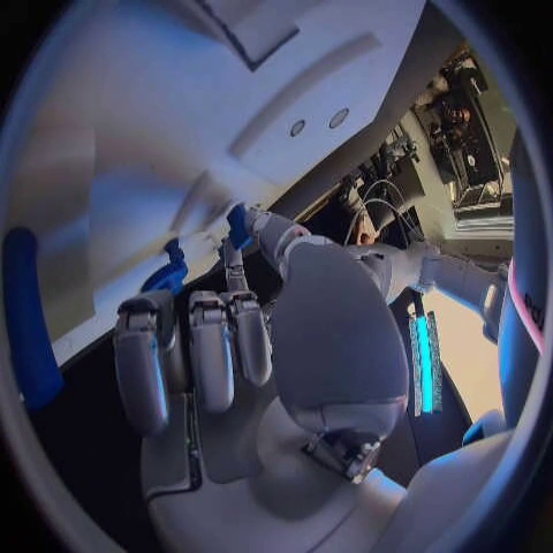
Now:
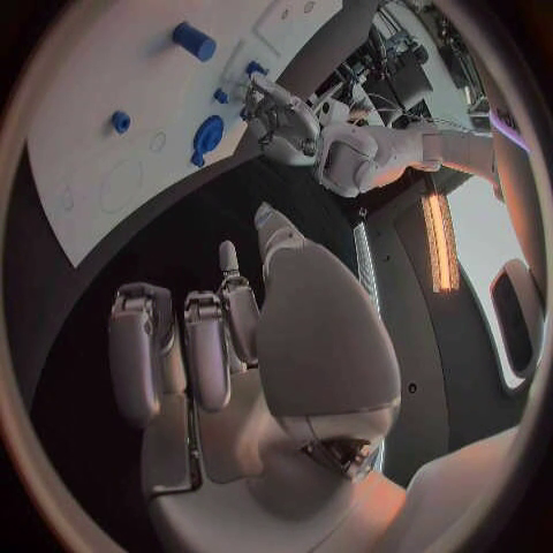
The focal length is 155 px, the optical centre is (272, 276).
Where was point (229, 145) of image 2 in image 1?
[203, 268]
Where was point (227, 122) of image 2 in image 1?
[196, 257]
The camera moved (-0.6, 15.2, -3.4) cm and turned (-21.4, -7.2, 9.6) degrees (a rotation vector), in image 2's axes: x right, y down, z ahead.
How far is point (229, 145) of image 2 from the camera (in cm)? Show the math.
In image 1: (203, 268)
Lens distortion: too large to triangulate
Estimated depth ≈ 31.3 cm
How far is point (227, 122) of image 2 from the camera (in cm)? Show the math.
In image 1: (196, 257)
Lens distortion: too large to triangulate
Estimated depth ≈ 23.1 cm
